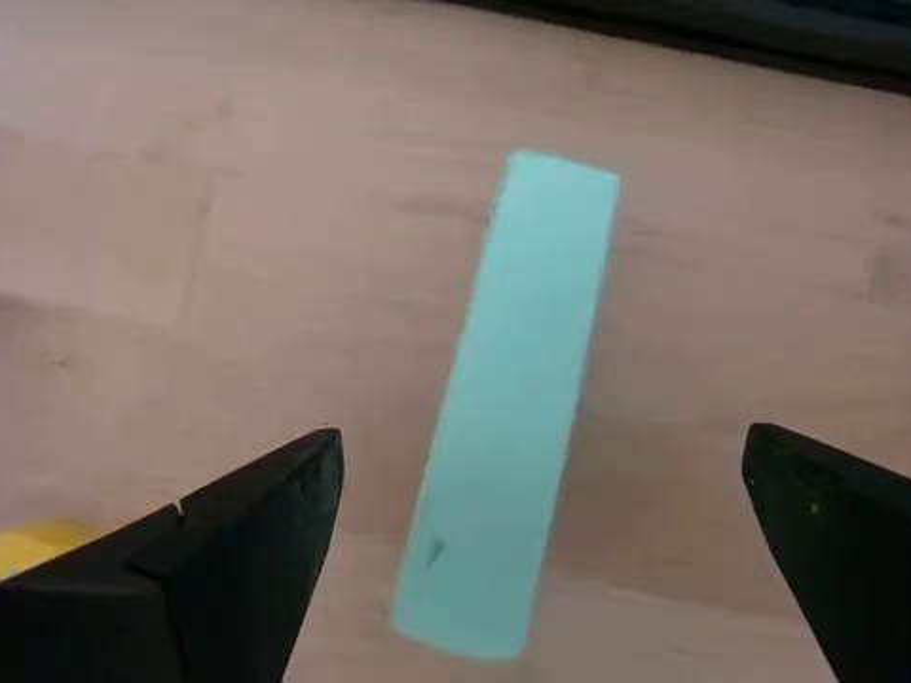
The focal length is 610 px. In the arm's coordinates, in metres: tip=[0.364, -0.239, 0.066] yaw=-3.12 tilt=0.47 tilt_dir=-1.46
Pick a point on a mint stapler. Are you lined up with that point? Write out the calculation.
Mint stapler: at (509, 397)
Going straight down, the gripper lands at: (538, 445)
Error right in the image ~ -0.006 m
Error up in the image ~ 0.009 m
Image right, in the arm's axes = (cos(yaw), sin(yaw)) = (cos(-3.12), sin(-3.12)) = (-1.000, -0.022)
Image up, in the arm's axes = (-sin(yaw), cos(yaw)) = (0.022, -1.000)
Move = error right * image right + error up * image up = -0.006 * (-1.000, -0.022) + 0.009 * (0.022, -1.000) = (0.006, -0.009) m
New position = tip + move = (0.364, -0.239) + (0.006, -0.009) = (0.370, -0.248) m
Length of the move = sqrt(0.006**2 + (-0.009)**2) = 0.011 m
Lined up (within 0.02 m)? 0.011 < 0.02, so yes
